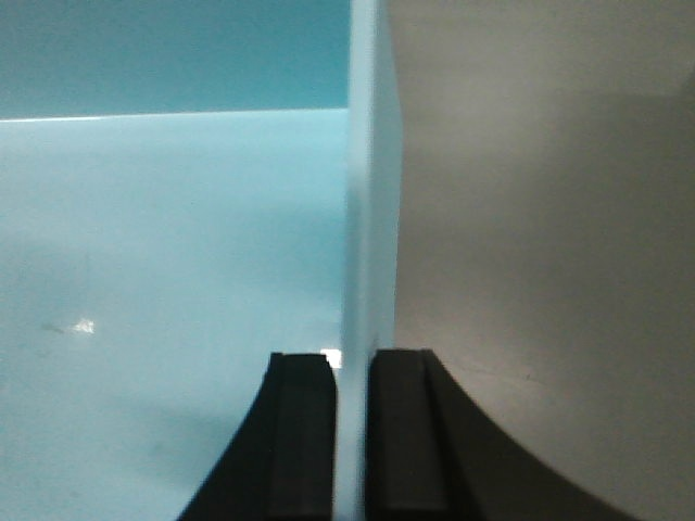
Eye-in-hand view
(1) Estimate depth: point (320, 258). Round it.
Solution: About 9 inches from the camera.
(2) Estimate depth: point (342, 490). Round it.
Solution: About 4 inches from the camera.
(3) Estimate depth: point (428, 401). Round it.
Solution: About 4 inches from the camera.
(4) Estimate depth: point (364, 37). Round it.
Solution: About 4 inches from the camera.
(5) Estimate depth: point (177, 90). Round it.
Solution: About 9 inches from the camera.
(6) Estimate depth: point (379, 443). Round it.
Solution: About 3 inches from the camera.
